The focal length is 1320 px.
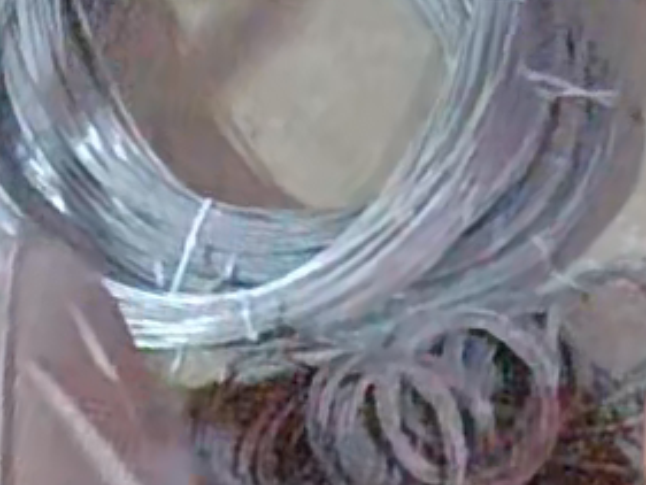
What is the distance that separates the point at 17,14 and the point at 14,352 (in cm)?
63.1

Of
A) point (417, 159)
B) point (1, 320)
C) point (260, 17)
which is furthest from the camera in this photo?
point (260, 17)

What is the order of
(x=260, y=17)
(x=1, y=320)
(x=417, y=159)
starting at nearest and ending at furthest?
1. (x=1, y=320)
2. (x=417, y=159)
3. (x=260, y=17)

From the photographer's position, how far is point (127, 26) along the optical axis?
1.252m

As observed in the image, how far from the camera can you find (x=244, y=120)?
4.170 feet

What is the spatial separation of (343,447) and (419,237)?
18.3 cm

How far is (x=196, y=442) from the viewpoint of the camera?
1094 millimetres

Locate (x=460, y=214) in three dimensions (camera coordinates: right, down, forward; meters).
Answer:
(0.113, -0.023, 1.090)

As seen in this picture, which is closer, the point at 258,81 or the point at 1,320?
the point at 1,320

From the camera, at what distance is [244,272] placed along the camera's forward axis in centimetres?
110.7

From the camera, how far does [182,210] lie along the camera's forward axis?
111.7 cm

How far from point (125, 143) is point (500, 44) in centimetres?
33.0

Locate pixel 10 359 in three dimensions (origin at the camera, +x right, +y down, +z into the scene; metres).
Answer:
(-0.136, 0.051, 0.578)

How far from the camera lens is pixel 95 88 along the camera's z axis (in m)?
1.148

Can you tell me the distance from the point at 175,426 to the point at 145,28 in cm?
39.5

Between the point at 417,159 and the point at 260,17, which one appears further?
the point at 260,17

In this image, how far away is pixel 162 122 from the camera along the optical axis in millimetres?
1270

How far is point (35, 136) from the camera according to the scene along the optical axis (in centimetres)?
115.5

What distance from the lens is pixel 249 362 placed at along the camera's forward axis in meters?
1.098

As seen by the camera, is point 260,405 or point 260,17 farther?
point 260,17

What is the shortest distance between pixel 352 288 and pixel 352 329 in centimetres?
4.3

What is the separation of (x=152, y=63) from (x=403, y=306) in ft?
1.184

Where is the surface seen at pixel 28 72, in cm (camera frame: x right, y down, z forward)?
(-25.9, -14.9, 115.0)
